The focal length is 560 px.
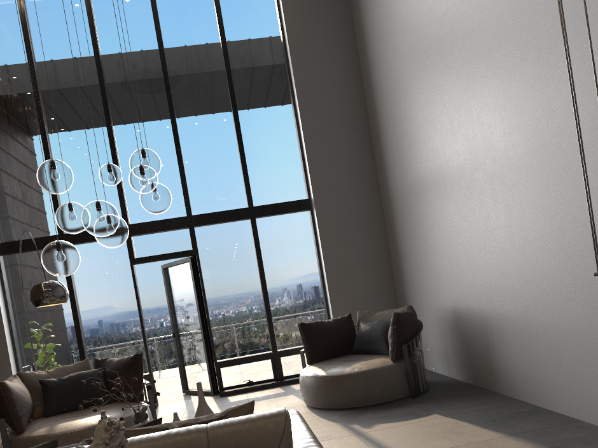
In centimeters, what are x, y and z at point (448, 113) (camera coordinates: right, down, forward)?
(143, -104, 558)

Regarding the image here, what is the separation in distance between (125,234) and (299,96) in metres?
4.62

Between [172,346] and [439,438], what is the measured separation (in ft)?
29.2

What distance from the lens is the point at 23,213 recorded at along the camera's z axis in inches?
297

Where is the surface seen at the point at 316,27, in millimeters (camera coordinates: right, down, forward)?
(239, -2677, 8163)

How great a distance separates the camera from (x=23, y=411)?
4.92 m

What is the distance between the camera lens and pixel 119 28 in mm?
8061

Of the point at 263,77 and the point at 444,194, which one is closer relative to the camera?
the point at 444,194

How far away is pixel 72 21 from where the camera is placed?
7.99 meters

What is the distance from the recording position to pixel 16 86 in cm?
776

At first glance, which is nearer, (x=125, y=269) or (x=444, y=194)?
(x=444, y=194)

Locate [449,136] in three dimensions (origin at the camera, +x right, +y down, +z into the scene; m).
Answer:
(1.46, -0.83, 5.60)

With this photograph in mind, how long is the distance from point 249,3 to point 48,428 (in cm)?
626

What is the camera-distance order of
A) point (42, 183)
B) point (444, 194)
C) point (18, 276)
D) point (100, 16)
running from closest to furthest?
1. point (42, 183)
2. point (444, 194)
3. point (18, 276)
4. point (100, 16)

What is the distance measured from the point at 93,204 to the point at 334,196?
4.65 meters

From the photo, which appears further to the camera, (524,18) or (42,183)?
(524,18)

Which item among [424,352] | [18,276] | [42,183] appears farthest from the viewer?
[18,276]

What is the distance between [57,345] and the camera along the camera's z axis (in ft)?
24.1

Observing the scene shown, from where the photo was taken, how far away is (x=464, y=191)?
5.41 metres

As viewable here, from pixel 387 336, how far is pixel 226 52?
4597 millimetres

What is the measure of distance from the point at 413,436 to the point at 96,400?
10.8 feet

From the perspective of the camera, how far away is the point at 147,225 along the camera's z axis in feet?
25.0

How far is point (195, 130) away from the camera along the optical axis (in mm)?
8014
